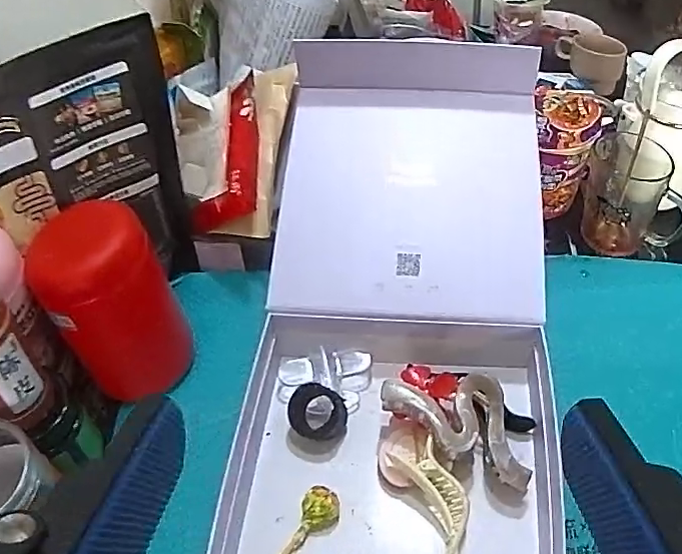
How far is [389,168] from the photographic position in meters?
0.52

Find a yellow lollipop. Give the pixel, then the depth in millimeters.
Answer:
(307, 520), 407 millimeters

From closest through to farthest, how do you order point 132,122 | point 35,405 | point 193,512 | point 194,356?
point 35,405
point 193,512
point 132,122
point 194,356

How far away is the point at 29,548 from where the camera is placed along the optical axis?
0.08 metres

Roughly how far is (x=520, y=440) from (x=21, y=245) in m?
0.43

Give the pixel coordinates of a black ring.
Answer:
[317, 413]

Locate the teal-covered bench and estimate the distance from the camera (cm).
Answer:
(671, 353), 49.0 cm

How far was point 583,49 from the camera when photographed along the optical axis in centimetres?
81.4

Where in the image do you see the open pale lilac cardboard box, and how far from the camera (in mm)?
(237, 468), 411 mm

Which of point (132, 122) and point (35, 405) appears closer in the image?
point (35, 405)

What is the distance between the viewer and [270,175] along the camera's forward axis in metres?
0.55

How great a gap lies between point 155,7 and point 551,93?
48.8 cm

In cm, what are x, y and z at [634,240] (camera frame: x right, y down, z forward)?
(30.5, -3.5, 58.7)

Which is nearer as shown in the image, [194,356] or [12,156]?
[12,156]

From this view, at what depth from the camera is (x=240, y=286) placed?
1.910 feet

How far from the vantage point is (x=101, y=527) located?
0.08m

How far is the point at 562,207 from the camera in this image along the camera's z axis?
63.7 centimetres

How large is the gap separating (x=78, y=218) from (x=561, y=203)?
483 millimetres

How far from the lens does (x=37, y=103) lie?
0.43m

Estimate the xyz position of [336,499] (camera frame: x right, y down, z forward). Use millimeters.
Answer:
(-4, 159, 419)
